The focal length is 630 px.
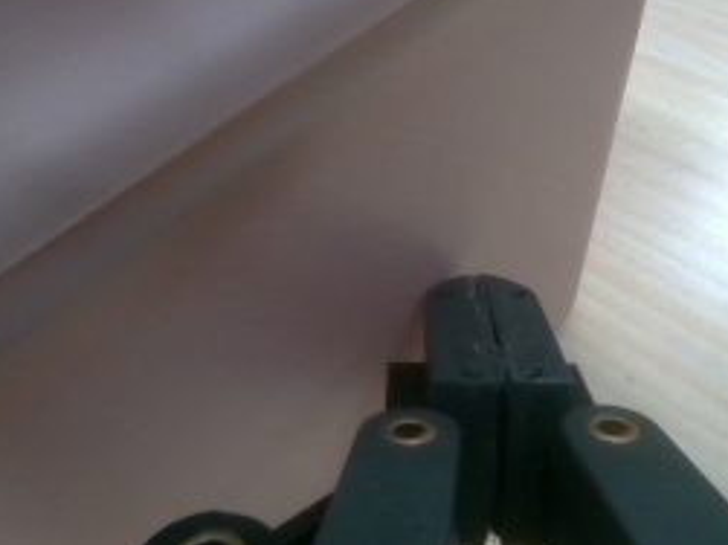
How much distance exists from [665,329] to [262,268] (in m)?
0.151

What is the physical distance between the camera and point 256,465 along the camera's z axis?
9.7 centimetres

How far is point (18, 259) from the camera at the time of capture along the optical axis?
0.198 ft

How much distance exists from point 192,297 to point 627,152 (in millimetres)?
216

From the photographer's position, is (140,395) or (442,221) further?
(442,221)

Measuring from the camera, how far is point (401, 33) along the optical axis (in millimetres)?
74

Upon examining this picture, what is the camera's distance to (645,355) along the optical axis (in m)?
0.180

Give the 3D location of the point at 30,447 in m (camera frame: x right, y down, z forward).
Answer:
(-0.035, 0.019, 0.069)

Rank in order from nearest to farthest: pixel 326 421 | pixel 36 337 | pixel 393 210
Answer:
pixel 36 337 < pixel 393 210 < pixel 326 421

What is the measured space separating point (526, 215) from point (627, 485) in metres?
0.076

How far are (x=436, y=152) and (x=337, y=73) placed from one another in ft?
0.071

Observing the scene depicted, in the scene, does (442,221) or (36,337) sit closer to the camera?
(36,337)

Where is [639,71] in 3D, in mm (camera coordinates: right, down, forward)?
(127, -93, 281)

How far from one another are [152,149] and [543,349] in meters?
0.055

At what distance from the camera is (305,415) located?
3.91 inches

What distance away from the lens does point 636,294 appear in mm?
195

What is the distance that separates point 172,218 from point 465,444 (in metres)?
0.044

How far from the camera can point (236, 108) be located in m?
0.067

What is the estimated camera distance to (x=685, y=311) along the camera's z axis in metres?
0.188

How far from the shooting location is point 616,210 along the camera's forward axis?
0.222 m

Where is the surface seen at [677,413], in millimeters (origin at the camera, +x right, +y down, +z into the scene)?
(86, 39, 166)

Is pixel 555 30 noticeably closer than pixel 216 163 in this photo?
No

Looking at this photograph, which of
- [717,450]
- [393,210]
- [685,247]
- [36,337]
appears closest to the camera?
[36,337]
